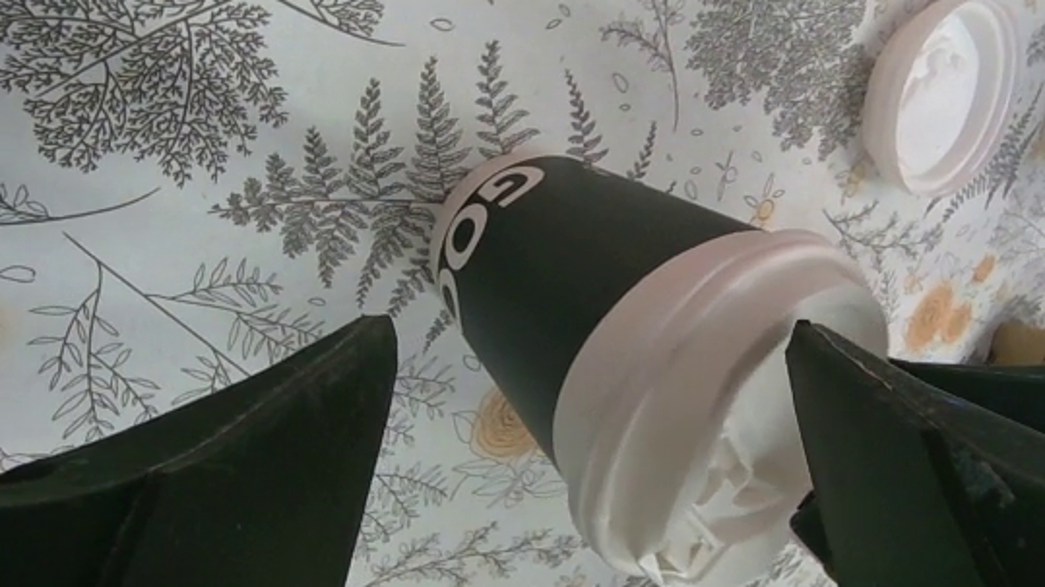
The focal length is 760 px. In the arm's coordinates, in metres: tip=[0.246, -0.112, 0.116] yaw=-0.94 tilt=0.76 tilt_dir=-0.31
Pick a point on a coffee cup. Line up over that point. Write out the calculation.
Coffee cup: pixel (576, 289)
Spot straight below the gripper: (592, 339)
Offset right in the picture ≈ 0.009 m, after correcting for the viewing angle (in raw pixels, the point is left of the landing spot)
Offset up in the picture ≈ -0.001 m
Picture right, in the arm's axes = (cos(yaw), sin(yaw)) = (cos(-0.94), sin(-0.94)) = (0.590, -0.808)
Picture up, in the arm's axes = (-sin(yaw), cos(yaw)) = (0.808, 0.590)
Move = offset right × picture right + offset up × picture up = 0.009 × (0.590, -0.808) + (-0.001) × (0.808, 0.590) = (0.005, -0.008) m
New position = tip + move = (0.246, -0.112) + (0.005, -0.008) = (0.251, -0.120) m
Length of the move = √(0.005² + (-0.008)²) = 0.009 m
Already lined up (within 0.02 m)? 0.009 < 0.02, so yes
